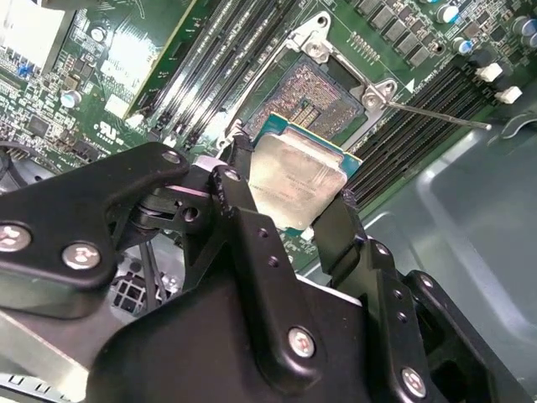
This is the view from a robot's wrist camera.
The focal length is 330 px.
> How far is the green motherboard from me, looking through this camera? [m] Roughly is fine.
From the viewpoint of this photo, the green motherboard is 0.20 meters away.
